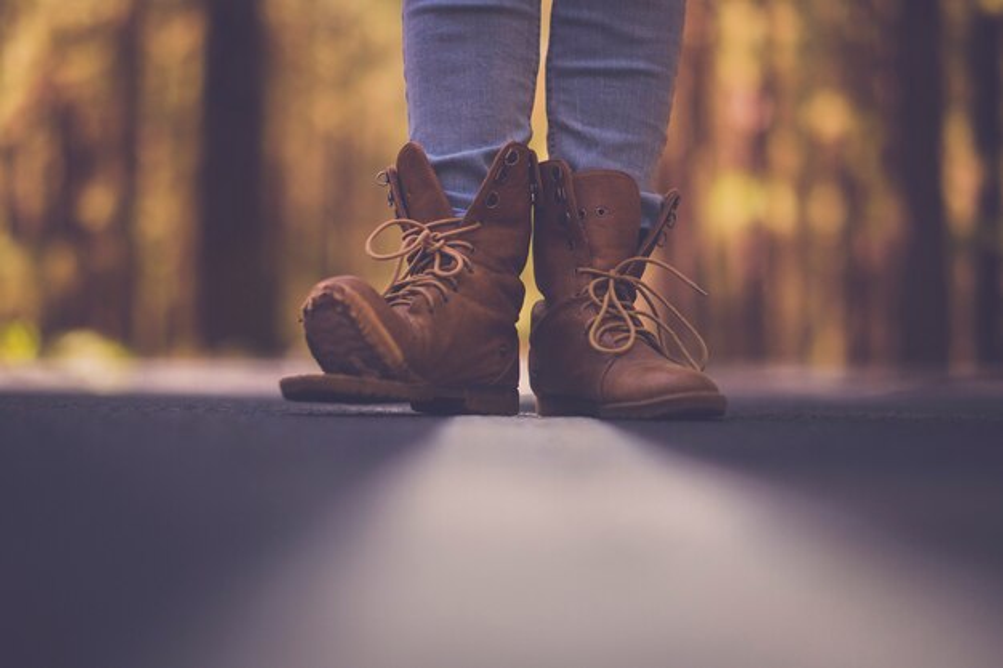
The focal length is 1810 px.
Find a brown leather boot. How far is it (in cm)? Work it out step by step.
Pixel: (430, 300)
Endpoints: (366, 399), (529, 149)
Span in the image = sqrt((529 - 366)^2 + (399 - 149)^2) = 298 px
Real span ≈ 25.5 cm
Depth = focal length * real span / span in the image = 1810 * 25.5 / 298 = 154.9 cm
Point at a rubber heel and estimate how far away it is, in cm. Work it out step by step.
Pixel: (471, 402)
Endpoints: (410, 406), (518, 401)
Span in the image = sqrt((518 - 410)^2 + (406 - 401)^2) = 108 px
Real span ≈ 9.3 cm
Depth = focal length * real span / span in the image = 1810 * 9.3 / 108 = 155.9 cm
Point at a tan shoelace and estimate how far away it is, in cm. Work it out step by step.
Pixel: (633, 319)
Endpoints: (579, 269), (707, 359)
Span in the image = sqrt((707 - 579)^2 + (359 - 269)^2) = 156 px
Real span ≈ 13.7 cm
Depth = focal length * real span / span in the image = 1810 * 13.7 / 156 = 159.0 cm
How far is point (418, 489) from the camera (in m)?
1.23
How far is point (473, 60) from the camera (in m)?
1.55
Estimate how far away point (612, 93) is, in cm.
161.6
